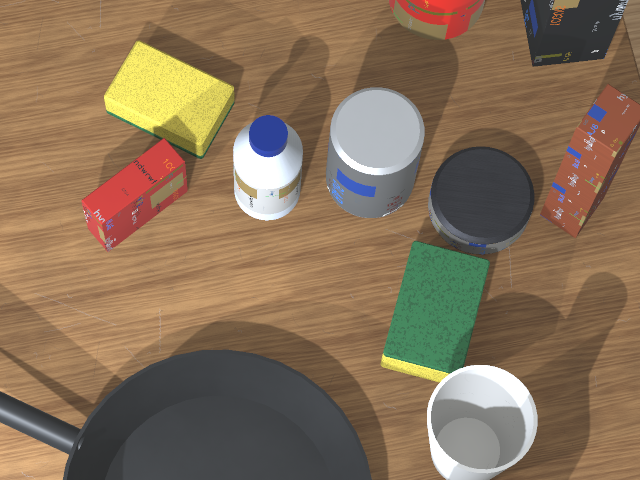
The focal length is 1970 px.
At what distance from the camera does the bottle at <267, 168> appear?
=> 1.54 metres
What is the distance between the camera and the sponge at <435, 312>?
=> 1.57 metres
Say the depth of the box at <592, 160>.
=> 1.48 metres
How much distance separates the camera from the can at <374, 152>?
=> 1.53 metres
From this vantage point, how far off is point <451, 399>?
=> 1.53 metres
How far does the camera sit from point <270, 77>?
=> 1.67 metres
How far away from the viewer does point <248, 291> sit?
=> 1.61 metres
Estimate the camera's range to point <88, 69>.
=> 1.67 metres
